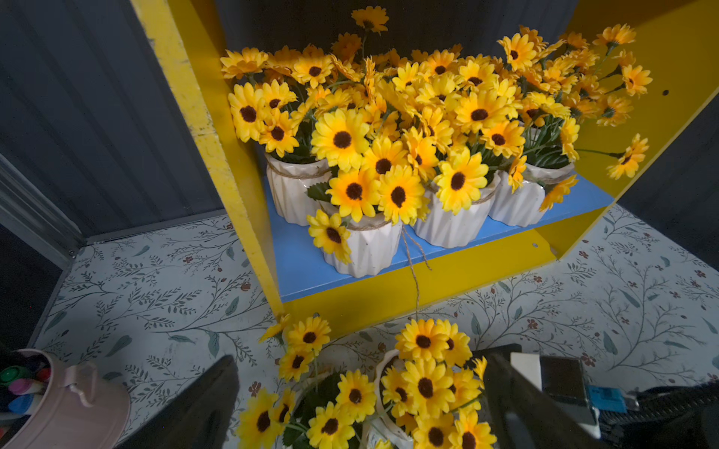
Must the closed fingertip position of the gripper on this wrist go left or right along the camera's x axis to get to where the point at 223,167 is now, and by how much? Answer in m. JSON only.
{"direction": "left", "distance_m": 0.080}

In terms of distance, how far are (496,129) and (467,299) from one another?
28.1cm

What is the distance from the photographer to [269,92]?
0.219 meters

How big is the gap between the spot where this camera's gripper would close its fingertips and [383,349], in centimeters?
29.0

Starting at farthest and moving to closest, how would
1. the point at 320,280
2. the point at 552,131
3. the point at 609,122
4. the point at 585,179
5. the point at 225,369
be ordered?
1. the point at 585,179
2. the point at 609,122
3. the point at 552,131
4. the point at 320,280
5. the point at 225,369

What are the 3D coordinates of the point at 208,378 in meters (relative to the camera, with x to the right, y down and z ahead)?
(-0.048, 0.046, 0.081)

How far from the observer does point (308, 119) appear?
0.236 m

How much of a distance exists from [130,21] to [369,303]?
0.490 metres

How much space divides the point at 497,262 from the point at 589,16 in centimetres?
36.0

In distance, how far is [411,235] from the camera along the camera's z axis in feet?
1.015

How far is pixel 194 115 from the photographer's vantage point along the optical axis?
0.125 m

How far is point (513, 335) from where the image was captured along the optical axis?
37.7 centimetres

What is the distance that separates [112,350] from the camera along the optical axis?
346 millimetres

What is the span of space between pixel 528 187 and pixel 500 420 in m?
0.272

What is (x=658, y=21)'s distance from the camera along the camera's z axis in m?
0.298

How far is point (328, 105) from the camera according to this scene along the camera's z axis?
0.215 metres

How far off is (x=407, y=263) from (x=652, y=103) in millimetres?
366

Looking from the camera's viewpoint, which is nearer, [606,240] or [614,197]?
[614,197]

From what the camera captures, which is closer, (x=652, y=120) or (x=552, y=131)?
(x=552, y=131)

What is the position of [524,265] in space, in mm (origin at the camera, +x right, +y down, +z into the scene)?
(292, 68, 446)

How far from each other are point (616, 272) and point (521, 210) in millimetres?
324

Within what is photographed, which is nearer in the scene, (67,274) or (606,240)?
(67,274)

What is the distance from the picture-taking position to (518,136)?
8.13 inches

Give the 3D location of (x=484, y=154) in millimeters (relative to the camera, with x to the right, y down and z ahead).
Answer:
(121, -63, 244)

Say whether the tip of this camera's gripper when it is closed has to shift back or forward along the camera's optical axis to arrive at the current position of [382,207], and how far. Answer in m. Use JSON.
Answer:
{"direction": "forward", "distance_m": 0.072}

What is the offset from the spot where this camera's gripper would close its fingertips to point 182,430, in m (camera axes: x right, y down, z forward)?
(-0.048, 0.002, -0.028)

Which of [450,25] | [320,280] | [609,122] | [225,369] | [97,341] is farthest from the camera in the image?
[450,25]
